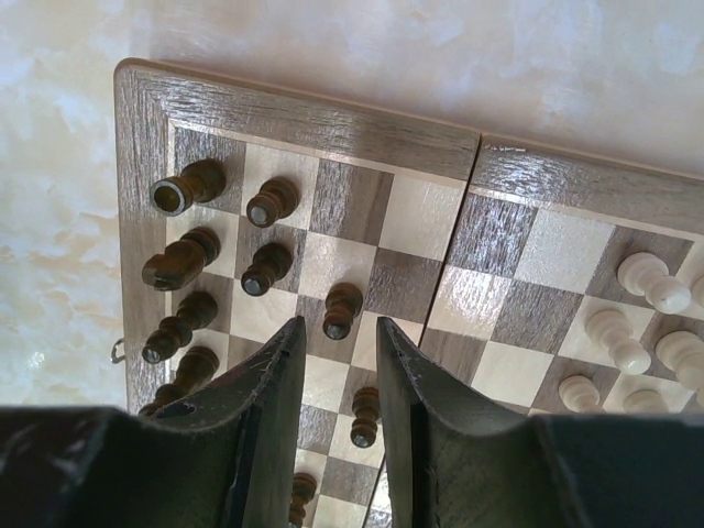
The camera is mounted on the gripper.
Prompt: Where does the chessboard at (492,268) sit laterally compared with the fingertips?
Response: Best guess: 6.1 centimeters to the right.

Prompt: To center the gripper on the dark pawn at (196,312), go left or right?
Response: From what I can see, left.

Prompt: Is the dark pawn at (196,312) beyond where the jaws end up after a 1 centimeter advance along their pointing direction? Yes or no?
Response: yes

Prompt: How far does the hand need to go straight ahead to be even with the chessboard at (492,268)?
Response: It's 3.2 centimeters.

